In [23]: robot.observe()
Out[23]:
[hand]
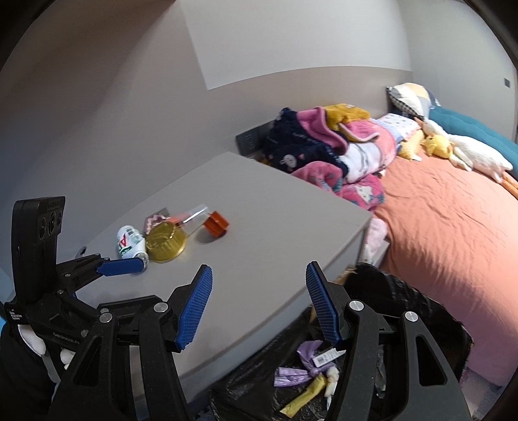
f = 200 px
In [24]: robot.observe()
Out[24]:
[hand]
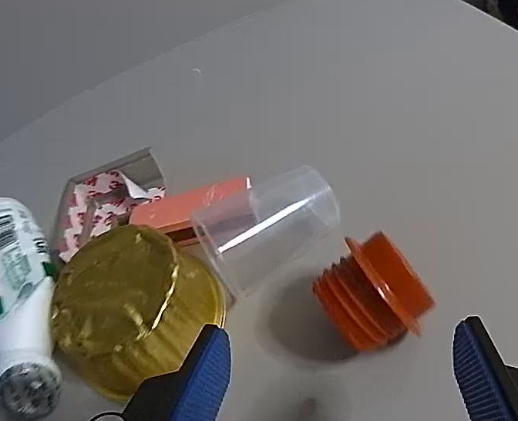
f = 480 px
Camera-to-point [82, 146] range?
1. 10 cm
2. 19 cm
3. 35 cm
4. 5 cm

3

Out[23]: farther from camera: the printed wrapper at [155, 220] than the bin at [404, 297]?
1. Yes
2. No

1

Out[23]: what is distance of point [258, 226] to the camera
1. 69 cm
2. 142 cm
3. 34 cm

3

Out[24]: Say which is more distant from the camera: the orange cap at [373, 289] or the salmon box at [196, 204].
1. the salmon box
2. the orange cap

1

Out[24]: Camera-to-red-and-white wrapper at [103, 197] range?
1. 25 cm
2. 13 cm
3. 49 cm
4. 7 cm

1

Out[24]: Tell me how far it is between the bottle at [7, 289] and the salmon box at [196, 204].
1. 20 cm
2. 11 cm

2

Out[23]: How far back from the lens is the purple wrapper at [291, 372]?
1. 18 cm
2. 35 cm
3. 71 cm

2

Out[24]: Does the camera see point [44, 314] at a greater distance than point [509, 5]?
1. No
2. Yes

1

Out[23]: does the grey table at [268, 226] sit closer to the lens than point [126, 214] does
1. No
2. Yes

2

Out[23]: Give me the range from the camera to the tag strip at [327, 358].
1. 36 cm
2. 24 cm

1

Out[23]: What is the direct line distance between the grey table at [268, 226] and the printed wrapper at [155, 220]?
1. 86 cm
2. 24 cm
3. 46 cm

2

